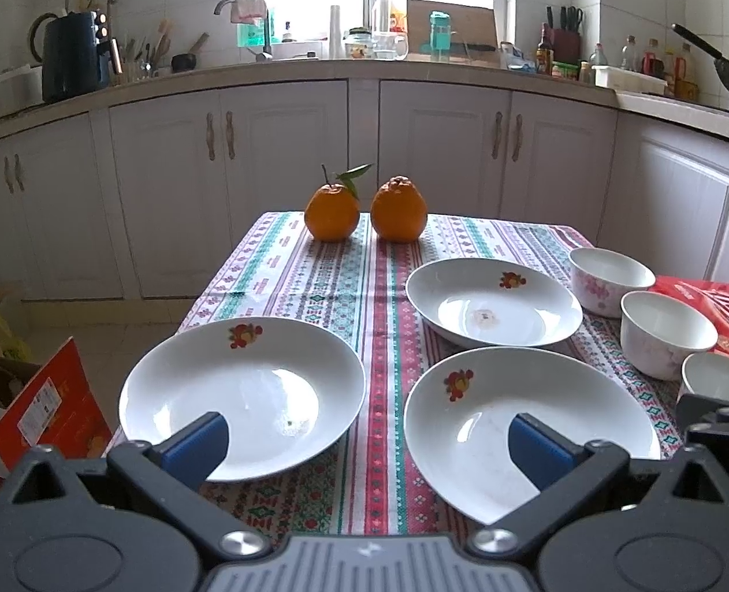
Give the pixel coordinates of a patterned tablecloth.

(374,297)

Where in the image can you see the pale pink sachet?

pale pink sachet not found

Distance of the point at (713,309) relative to the point at (292,500)? No need to be exact. Spell it out.

sixty-two centimetres

which one is more distant the point at (391,297) or the point at (362,443)

the point at (391,297)

